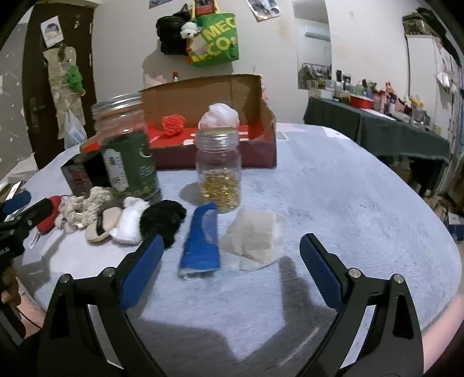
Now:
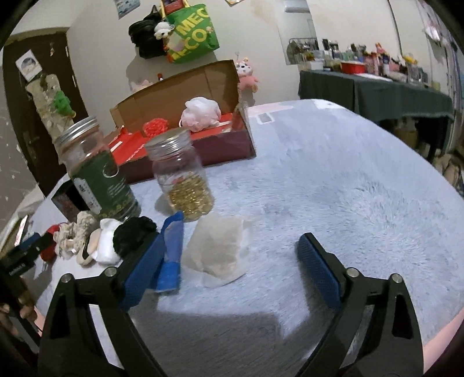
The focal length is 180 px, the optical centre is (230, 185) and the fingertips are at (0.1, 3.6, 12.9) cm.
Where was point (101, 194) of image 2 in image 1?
[133, 171]
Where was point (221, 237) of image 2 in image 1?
[260, 226]
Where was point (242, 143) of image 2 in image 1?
[268, 154]
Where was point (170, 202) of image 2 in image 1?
[204, 193]
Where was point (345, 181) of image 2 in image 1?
[351, 199]
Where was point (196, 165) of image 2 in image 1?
[236, 164]
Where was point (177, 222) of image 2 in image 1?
[213, 211]
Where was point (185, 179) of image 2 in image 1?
[222, 174]
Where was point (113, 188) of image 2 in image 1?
[145, 169]
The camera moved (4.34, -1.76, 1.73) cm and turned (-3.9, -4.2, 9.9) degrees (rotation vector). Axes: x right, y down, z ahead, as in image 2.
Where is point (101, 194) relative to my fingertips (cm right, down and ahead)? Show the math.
In image 1: (133, 171)
Lens distortion: too large to triangulate
Estimated depth ≈ 14.7 cm
Right of the camera ≈ -13.0 cm
Down from the camera ≈ 0.9 cm
Offset = (right, down, depth) − fingertips = (-13.0, 0.9, 14.7) − (0.1, 3.6, 12.9) = (-13.1, -2.7, 1.8) cm
Would the fingertips close on that exact spot? no
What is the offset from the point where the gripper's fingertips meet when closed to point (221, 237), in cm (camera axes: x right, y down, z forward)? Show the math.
In image 1: (260, 226)
Lens distortion: small
With the camera's turn undone = (260, 226) rotated by (3.9, 4.2, -9.9) degrees = (279, 207)
Parallax in x = 279 − 221 = 58 px
Pixels from centre = 279 − 230 = 49 px
Depth = (focal length × move right − pixels from centre × move ahead) ÷ parallax = (180 × 4.34 − 49 × 1.73) ÷ 58 = (781.2 − 84.77) ÷ 58 = 696.43 ÷ 58 = 12.0 cm
Right of the camera = (x − centre x) × depth ÷ focal length = (221 − 230) × 12.0 ÷ 180 = -0.6 cm
Down from the camera = (y − centre y) × depth ÷ focal length = (237 − 185) × 12.0 ÷ 180 = 3.5 cm
Offset = (right, down, depth) − fingertips = (-0.6, 3.5, 12.0) − (0.1, 3.6, 12.9) = (-0.7, -0.1, -0.9) cm
Would the fingertips close on that exact spot? yes
